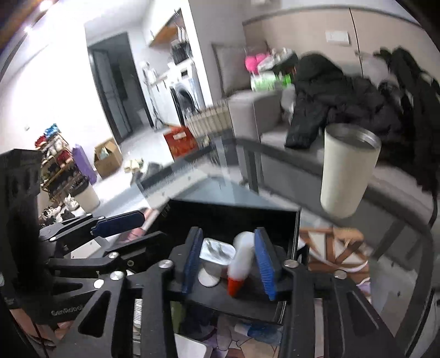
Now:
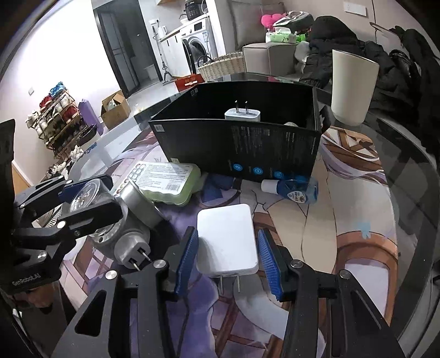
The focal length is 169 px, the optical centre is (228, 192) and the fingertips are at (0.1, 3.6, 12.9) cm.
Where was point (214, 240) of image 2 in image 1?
out of view
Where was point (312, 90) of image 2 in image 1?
[295, 214]
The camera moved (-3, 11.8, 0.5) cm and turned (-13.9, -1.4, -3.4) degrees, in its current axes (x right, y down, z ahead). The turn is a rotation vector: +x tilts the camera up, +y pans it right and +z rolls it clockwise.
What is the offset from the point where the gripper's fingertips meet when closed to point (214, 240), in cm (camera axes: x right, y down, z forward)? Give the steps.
In image 1: out of view, so can't triangulate
Depth by eye ≈ 12.2 cm
Right of the camera = (x - centre x) * depth / focal length = (214 - 228) * 12.2 / 169 = -1.0 cm
Down from the camera = (y - centre y) * depth / focal length = (240 - 192) * 12.2 / 169 = 3.5 cm
From the fingertips = (right, down, depth) - fingertips = (-1.0, 3.5, 12.2) - (0.1, 3.6, 12.9) = (-1.1, -0.1, -0.7) cm
Between the fingers? yes
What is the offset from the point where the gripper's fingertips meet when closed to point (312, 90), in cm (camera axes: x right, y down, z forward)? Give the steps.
In image 1: (295, 214)
Lens distortion: too large to triangulate
Depth by eye ≈ 16.1 cm
Right of the camera ≈ 10.4 cm
Down from the camera ≈ -12.6 cm
From the fingertips = (right, down, depth) - fingertips = (10.4, -12.6, 16.1) - (0.1, 3.6, 12.9) = (10.3, -16.2, 3.2) cm
Between the fingers? no
